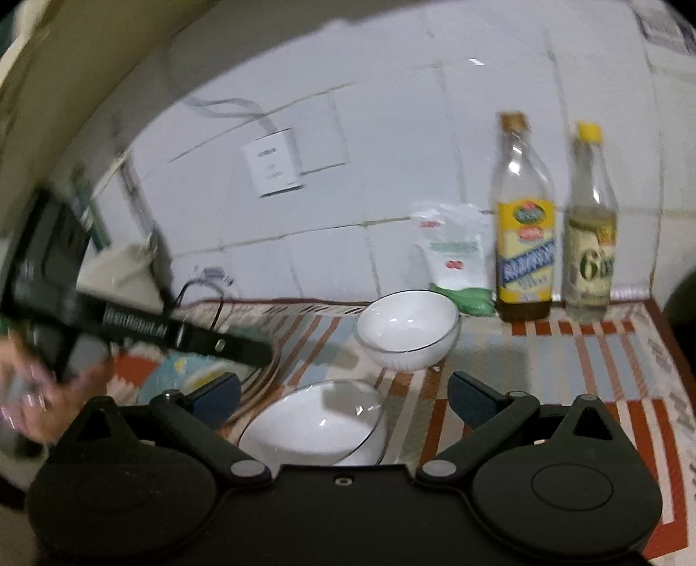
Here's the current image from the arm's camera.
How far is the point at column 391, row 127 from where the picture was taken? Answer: Judging by eye, the point at column 391, row 127 is 15.1 inches from the camera.
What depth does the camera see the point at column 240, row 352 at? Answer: The photo places the point at column 240, row 352 at a depth of 8.4 inches.
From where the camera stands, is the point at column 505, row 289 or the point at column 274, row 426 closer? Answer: In this photo, of the point at column 505, row 289 and the point at column 274, row 426, the one closer to the camera is the point at column 274, row 426.
